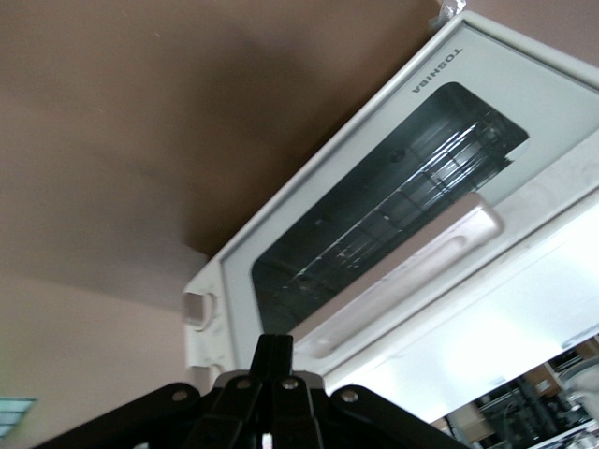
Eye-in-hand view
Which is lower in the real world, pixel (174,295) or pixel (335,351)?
It's pixel (174,295).
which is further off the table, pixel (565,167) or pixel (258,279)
It's pixel (565,167).
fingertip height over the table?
The tips are 21.2 cm up.
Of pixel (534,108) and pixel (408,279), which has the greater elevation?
It's pixel (408,279).
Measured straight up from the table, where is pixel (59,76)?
Its height is 0.0 cm.
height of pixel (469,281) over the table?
Its height is 20.4 cm.
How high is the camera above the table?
The camera is at 28.4 cm.
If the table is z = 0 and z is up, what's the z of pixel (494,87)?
Its height is 10.9 cm.
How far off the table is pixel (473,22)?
It's 4.8 cm up.
